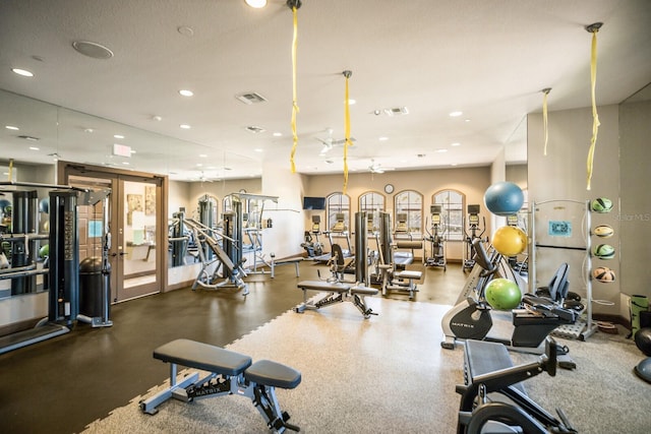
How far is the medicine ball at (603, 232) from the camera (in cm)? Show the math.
Opposite edges: (592, 231), (614, 231)
Real size ≈ 26.1 cm
Size in pixels = 614 - 592 = 22 px
Focal length ≈ 300 px
Distance = focal length · real size / size in pixels = 300 · 26.1 / 22 = 355.9 cm
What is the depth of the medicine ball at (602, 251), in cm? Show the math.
Opposite edges: (593, 251), (615, 251)
Real size ≈ 26.4 cm
Size in pixels = 615 - 593 = 22 px
Distance = focal length · real size / size in pixels = 300 · 26.4 / 22 = 360.0 cm
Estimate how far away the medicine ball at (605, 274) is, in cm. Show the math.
Opposite edges: (592, 275), (615, 275)
Real size ≈ 27.4 cm
Size in pixels = 615 - 592 = 23 px
Distance = focal length · real size / size in pixels = 300 · 27.4 / 23 = 357.4 cm
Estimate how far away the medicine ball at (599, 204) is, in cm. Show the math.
Opposite edges: (589, 205), (613, 205)
Real size ≈ 27.5 cm
Size in pixels = 613 - 589 = 24 px
Distance = focal length · real size / size in pixels = 300 · 27.5 / 24 = 343.8 cm
